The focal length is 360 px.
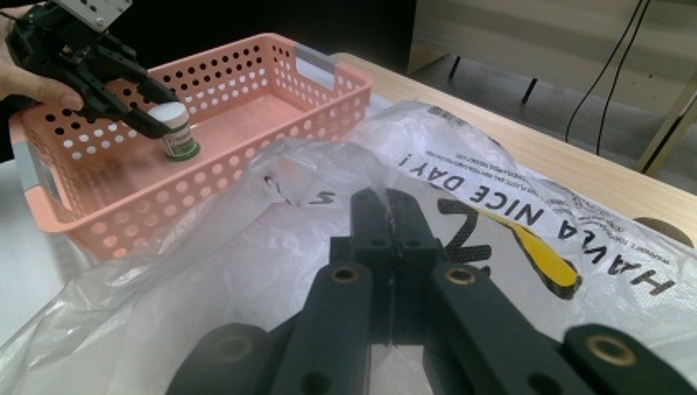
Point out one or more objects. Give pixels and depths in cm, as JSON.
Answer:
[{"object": "small bottle", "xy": [176, 134], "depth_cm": 38.7}]

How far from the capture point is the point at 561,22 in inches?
47.98

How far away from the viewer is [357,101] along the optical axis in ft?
1.147

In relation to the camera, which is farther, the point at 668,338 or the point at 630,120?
the point at 630,120

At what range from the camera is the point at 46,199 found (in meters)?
0.249

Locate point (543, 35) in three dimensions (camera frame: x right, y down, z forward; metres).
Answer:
(0.705, -0.583, 1.281)

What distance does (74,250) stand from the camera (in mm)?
322

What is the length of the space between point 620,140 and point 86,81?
1.767 meters

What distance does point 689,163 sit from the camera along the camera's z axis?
127.5 cm

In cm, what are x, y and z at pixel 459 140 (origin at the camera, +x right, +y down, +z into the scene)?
(9.1, -4.6, 29.2)

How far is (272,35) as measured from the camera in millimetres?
460

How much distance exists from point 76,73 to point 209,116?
166mm

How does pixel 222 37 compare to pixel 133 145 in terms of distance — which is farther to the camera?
pixel 222 37

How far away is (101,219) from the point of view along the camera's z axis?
0.792ft

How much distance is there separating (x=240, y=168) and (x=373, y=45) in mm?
1040

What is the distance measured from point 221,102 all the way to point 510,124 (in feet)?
1.230

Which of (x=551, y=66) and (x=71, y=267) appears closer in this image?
(x=71, y=267)

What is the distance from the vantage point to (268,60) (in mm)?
478
